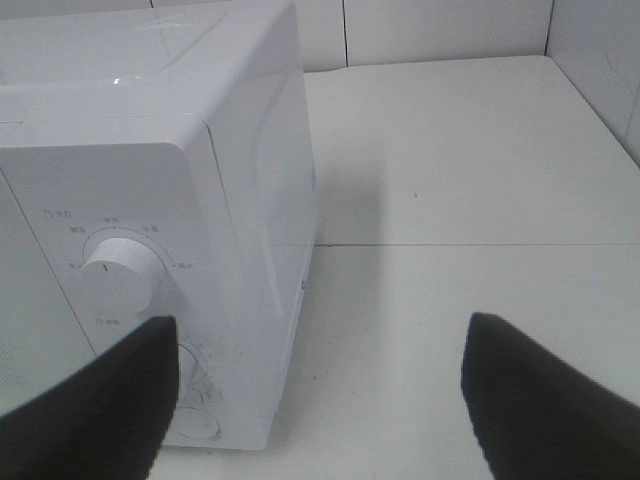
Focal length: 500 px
Prompt: what is distance of the round button at (123, 272) to the camera
(A) 242 millimetres (B) 151 millimetres (C) 386 millimetres
Response: A

Prompt: Determine the distance from the microwave at (158, 179) to the round button at (123, 272).
(A) 50 millimetres (B) 100 millimetres (C) 25 millimetres (D) 12 millimetres
Response: A

Prompt: How wide is the round button at (123, 272) where the fingers would close on it?
(A) 34 millimetres (B) 49 millimetres (C) 24 millimetres (D) 17 millimetres
Response: A

Prompt: Estimate the camera's range to the microwave.
(A) 230 millimetres (B) 144 millimetres
Response: A

